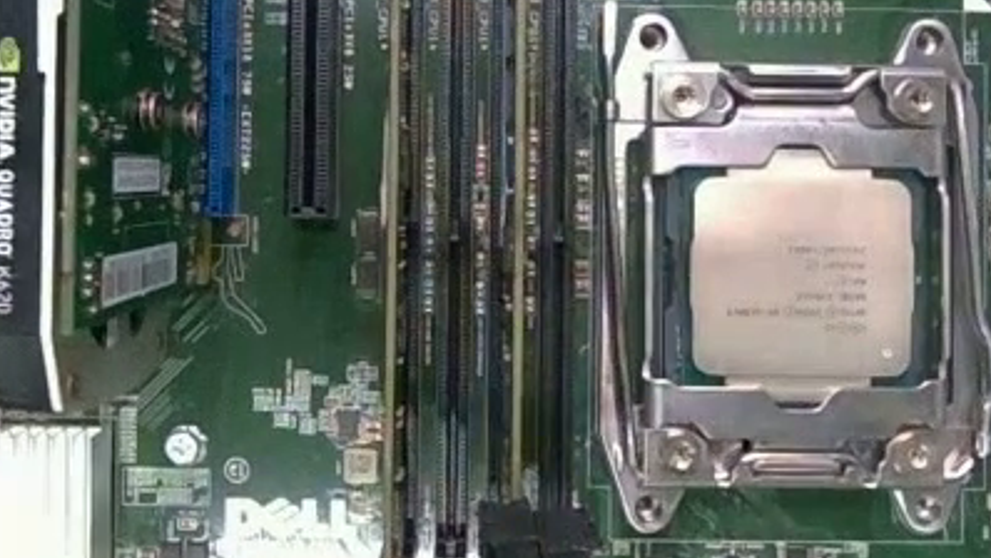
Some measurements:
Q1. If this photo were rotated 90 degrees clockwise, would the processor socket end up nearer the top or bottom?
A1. bottom

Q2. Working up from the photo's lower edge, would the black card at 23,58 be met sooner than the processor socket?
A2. no

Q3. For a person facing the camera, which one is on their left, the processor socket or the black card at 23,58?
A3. the processor socket

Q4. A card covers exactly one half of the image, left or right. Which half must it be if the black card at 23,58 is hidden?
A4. left

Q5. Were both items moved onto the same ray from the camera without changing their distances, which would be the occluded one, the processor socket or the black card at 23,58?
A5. the processor socket

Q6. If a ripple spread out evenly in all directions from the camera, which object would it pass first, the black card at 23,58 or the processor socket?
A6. the black card

